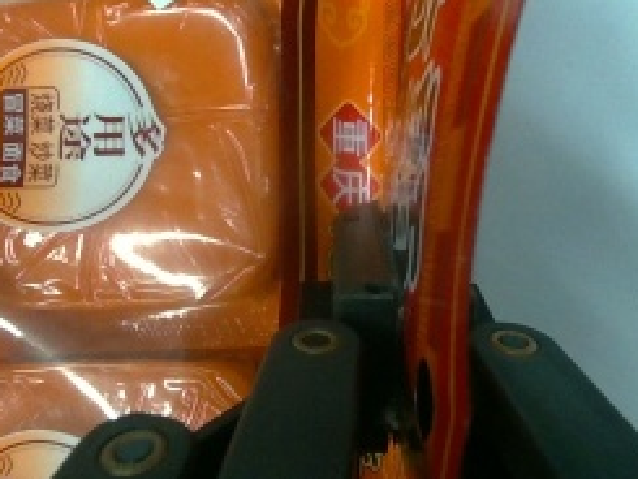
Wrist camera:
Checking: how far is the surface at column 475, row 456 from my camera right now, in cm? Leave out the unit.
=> 7.1
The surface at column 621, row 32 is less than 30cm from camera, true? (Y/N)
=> Y
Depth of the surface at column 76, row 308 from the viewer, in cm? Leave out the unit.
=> 10.5
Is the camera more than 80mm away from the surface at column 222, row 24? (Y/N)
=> Y
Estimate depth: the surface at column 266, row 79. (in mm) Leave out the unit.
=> 108
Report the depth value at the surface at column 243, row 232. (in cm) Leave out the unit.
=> 10.5
